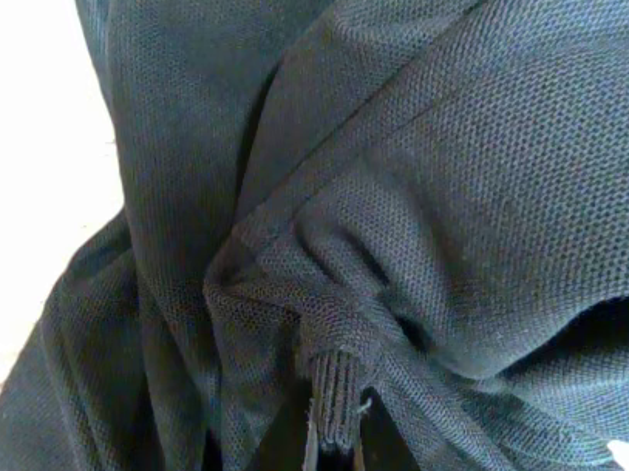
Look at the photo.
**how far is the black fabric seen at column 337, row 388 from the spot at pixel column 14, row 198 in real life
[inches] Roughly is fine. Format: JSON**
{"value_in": 4}

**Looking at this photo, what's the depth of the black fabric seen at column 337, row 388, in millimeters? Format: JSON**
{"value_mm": 83}

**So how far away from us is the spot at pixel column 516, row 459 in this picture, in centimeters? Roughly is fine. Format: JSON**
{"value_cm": 10}

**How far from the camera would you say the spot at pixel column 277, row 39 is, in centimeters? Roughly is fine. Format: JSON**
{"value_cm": 10}

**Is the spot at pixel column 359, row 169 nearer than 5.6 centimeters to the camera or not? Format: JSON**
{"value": false}

